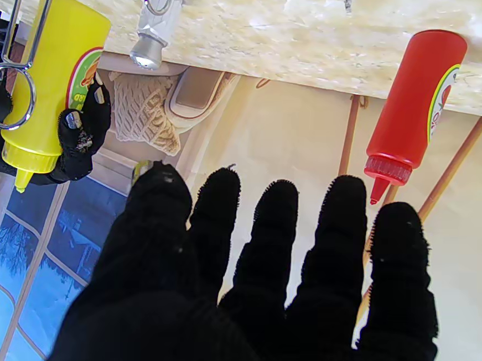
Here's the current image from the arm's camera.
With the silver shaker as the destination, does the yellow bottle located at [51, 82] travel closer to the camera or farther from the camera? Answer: farther
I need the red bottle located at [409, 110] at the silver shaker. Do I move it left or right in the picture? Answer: left
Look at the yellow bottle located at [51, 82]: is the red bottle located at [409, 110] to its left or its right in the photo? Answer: right
